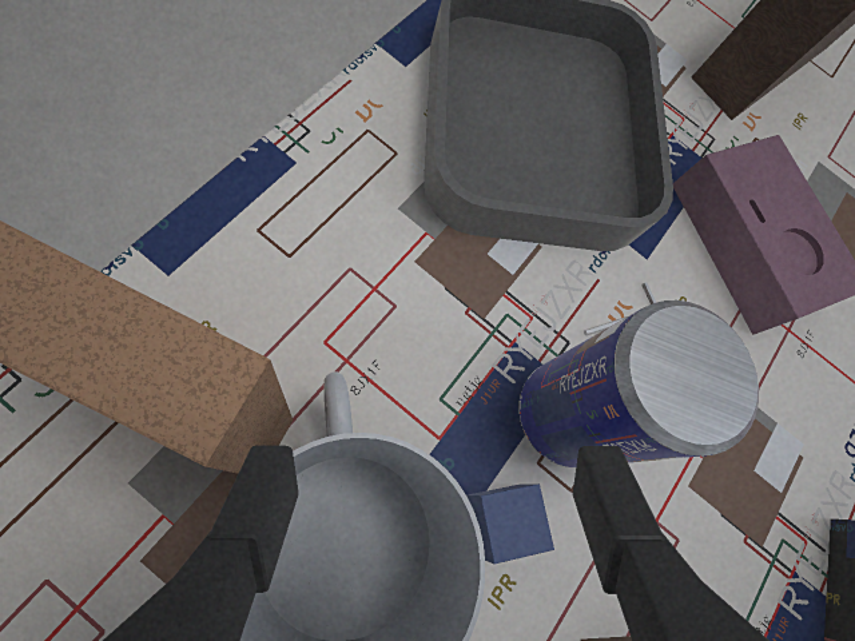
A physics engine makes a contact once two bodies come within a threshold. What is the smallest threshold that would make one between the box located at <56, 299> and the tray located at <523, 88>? 159 mm.
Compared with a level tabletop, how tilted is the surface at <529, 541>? 0°.
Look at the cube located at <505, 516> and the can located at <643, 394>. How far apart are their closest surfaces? 22 mm.
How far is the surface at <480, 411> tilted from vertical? 90°.
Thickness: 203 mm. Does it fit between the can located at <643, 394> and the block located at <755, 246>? No.
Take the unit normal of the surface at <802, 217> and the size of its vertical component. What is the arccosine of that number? 0°.
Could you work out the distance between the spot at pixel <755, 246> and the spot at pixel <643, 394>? 208 mm.
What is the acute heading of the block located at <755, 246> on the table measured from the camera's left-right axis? 68°.
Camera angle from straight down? 20°.
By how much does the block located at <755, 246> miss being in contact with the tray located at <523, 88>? 27 mm.
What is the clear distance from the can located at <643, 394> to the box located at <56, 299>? 132 mm.
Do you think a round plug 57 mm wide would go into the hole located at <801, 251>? No.
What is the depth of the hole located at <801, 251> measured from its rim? 5 mm.
